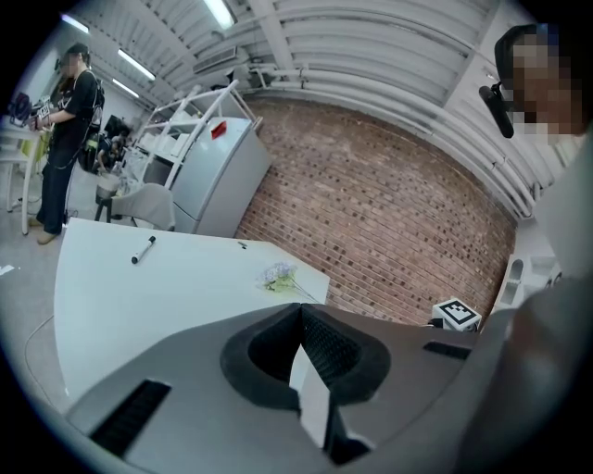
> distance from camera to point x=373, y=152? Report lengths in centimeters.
123.8
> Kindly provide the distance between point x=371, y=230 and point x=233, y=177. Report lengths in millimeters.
1293
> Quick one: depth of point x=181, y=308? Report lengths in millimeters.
205
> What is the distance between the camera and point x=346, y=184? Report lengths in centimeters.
128.6
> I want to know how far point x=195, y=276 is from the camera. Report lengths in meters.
0.319
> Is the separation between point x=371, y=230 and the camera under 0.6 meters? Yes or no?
no
